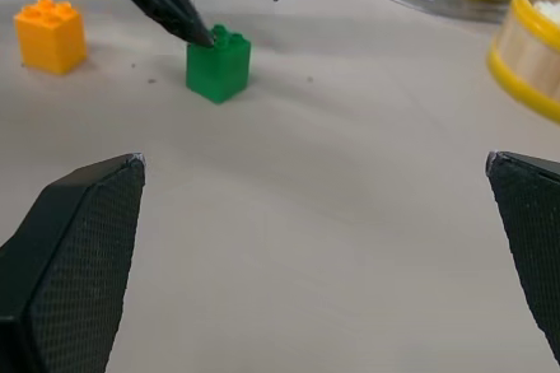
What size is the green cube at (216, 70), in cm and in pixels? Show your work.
True size ≈ 4.9 cm
Edge pixels: (214, 102), (221, 26)
Apparent size = √((221 − 214)² + (102 − 26)²) = 76 px
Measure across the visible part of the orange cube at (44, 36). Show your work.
True size ≈ 4.1 cm
Edge pixels: (19, 41), (83, 30)
Apparent size = √((83 − 19)² + (41 − 30)²) = 65 px
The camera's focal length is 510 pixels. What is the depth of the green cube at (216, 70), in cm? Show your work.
Depth = focal length × true size ÷ apparent size = 510 × 4.9 ÷ 76 = 32.9 cm
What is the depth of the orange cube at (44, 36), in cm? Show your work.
Depth = focal length × true size ÷ apparent size = 510 × 4.1 ÷ 65 = 32.2 cm
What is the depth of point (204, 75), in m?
0.33
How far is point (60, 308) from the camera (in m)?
0.06
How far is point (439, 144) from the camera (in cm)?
32.9
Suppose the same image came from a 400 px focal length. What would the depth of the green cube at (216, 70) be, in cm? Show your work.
Depth = focal length × true size ÷ apparent size = 400 × 4.9 ÷ 76 = 25.8 cm
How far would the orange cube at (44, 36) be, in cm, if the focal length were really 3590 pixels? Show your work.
Depth = focal length × true size ÷ apparent size = 3590 × 4.1 ÷ 65 = 226.4 cm
